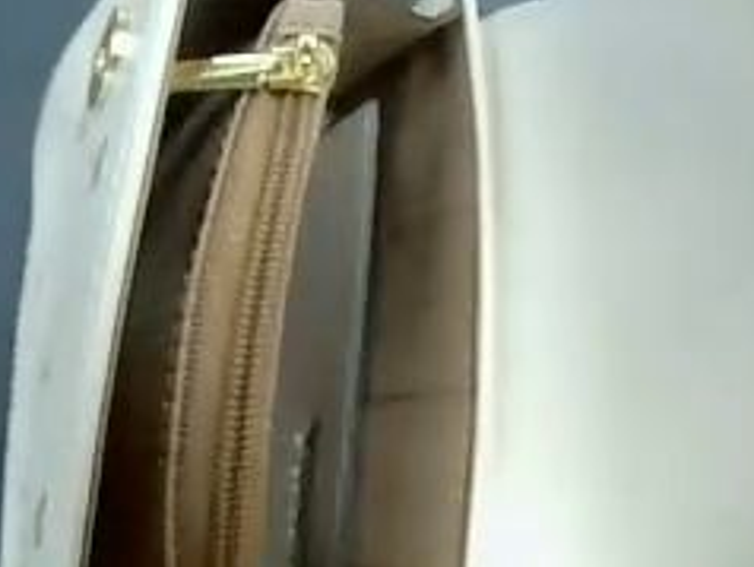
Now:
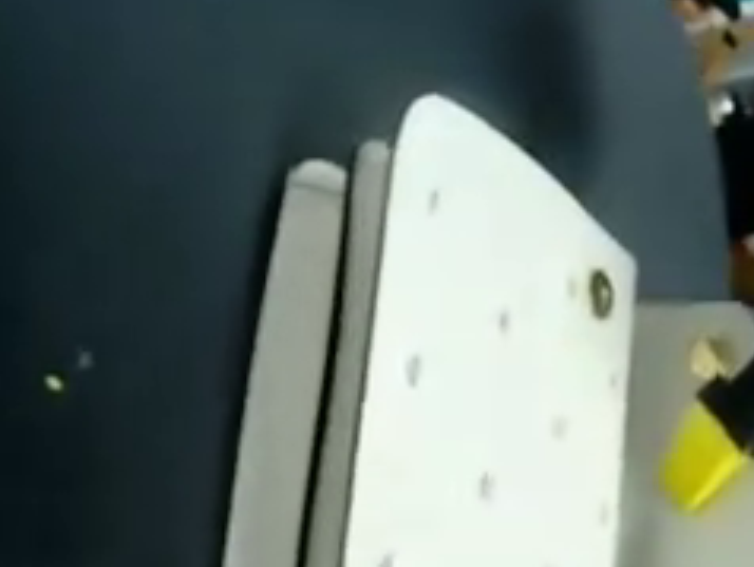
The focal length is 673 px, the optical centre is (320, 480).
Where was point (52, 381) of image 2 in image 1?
out of view
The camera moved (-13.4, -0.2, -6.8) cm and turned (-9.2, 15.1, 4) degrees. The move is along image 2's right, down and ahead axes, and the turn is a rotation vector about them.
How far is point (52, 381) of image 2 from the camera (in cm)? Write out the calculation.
Same point in image 1: out of view, so can't triangulate
Depth by eye ≈ 15.6 cm
